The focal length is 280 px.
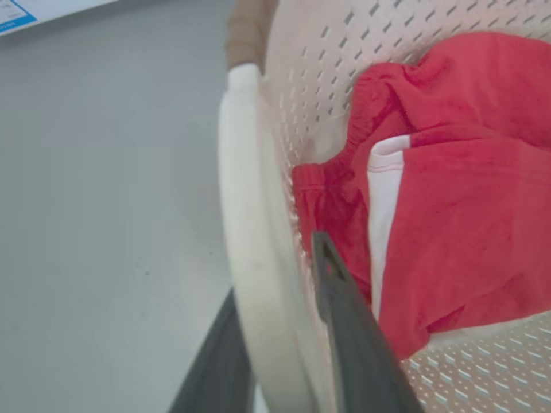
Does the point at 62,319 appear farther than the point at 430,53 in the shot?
Yes

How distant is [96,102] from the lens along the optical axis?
0.253 metres

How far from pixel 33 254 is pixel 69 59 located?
171 mm

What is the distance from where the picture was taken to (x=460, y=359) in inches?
6.61

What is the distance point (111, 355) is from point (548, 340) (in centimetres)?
33.4

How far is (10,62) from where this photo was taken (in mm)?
255

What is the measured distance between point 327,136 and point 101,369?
26.7cm

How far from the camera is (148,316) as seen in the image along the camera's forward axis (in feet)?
0.794

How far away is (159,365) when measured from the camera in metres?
0.239

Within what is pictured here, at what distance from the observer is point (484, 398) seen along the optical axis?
0.144 meters

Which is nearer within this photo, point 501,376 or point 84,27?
point 501,376

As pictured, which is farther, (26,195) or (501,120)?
(26,195)

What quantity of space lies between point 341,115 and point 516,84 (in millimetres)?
115

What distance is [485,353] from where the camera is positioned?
168mm

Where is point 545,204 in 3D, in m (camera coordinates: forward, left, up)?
(0.147, -0.157, 0.002)

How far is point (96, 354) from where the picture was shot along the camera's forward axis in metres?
0.241

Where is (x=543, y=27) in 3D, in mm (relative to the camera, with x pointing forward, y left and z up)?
(163, -172, 116)

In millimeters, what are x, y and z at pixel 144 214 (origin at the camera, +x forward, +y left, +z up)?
(247, 110, -7)

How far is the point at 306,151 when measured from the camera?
0.196m

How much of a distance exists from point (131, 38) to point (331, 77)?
19.2 centimetres
